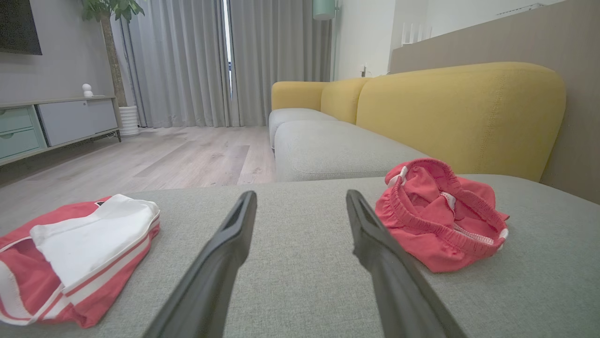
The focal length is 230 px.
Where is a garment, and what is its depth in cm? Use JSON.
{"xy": [440, 220], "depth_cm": 28.2}
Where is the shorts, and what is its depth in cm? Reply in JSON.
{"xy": [84, 244], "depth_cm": 23.9}
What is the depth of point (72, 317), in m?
0.184
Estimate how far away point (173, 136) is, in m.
2.801
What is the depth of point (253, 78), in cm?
341.6
